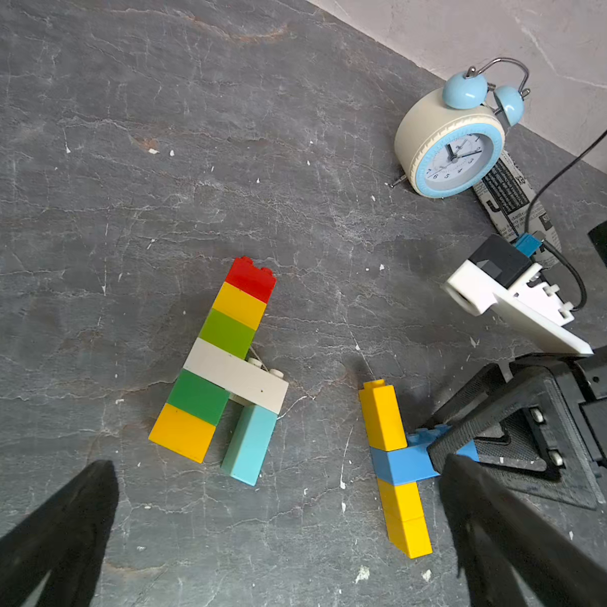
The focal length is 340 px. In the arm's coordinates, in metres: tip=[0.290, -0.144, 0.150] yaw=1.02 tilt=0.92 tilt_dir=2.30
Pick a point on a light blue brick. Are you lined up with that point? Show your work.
Light blue brick: pixel (249, 446)
Where the gripper would land if lowered straight down: (202, 461)
Offset right in the image ≈ 0.020 m
Offset up in the image ≈ 0.008 m
Image right, in the arm's axes = (cos(yaw), sin(yaw)) = (cos(1.02), sin(1.02)) = (0.523, 0.852)
Image up, in the arm's axes = (-sin(yaw), cos(yaw)) = (-0.852, 0.523)
Move = offset right × image right + offset up × image up = 0.020 × (0.523, 0.852) + 0.008 × (-0.852, 0.523) = (0.004, 0.021) m
Goal = tip + move = (0.290, -0.144) + (0.004, 0.021) = (0.294, -0.123) m
Length of the move = √(0.004² + 0.021²) = 0.021 m
Lined up (within 0.02 m)? 0.021 ≥ 0.02, so no
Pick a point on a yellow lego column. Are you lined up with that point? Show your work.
Yellow lego column: pixel (384, 415)
Where the gripper would land if lowered straight down: (202, 461)
Offset right in the image ≈ 0.119 m
Offset up in the image ≈ 0.026 m
Image right, in the arm's axes = (cos(yaw), sin(yaw)) = (cos(1.02), sin(1.02)) = (0.523, 0.852)
Image up, in the arm's axes = (-sin(yaw), cos(yaw)) = (-0.852, 0.523)
Move = offset right × image right + offset up × image up = 0.119 × (0.523, 0.852) + 0.026 × (-0.852, 0.523) = (0.040, 0.115) m
Goal = tip + move = (0.290, -0.144) + (0.040, 0.115) = (0.330, -0.029) m
Length of the move = √(0.040² + 0.115²) = 0.122 m
Lined up (within 0.02 m)? 0.122 ≥ 0.02, so no
